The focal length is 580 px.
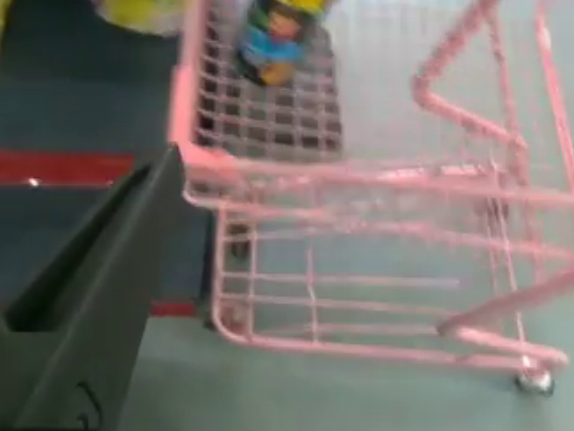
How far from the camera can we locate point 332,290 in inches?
43.51

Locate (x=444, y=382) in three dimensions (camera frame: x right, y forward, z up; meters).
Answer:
(0.296, 1.081, -0.314)

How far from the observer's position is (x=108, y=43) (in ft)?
2.283

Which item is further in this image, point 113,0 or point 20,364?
point 113,0

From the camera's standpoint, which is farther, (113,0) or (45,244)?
(45,244)

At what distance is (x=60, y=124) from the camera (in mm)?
653

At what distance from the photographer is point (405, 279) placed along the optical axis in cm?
111.2

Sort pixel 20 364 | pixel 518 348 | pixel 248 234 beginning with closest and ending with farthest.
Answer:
pixel 20 364 → pixel 518 348 → pixel 248 234

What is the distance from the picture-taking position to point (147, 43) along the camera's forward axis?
70.0cm

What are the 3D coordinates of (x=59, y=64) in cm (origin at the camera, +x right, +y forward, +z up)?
(-25.4, 68.2, 17.1)

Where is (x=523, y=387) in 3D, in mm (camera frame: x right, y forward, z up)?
(442, 1058, -323)

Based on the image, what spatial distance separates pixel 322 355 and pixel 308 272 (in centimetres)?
15.3

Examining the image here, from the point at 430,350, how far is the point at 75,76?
755 mm

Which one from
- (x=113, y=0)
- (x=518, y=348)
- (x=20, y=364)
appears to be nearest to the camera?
(x=20, y=364)

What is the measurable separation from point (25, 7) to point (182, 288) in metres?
0.477

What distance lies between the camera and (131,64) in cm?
68.6

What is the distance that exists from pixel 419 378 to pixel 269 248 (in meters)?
0.372

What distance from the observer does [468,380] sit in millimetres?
1085

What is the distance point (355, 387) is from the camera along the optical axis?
1.068 meters

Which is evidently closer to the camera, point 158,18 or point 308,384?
point 158,18

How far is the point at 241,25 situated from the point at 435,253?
754 mm

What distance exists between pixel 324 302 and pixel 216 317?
210 mm

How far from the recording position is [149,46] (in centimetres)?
69.8
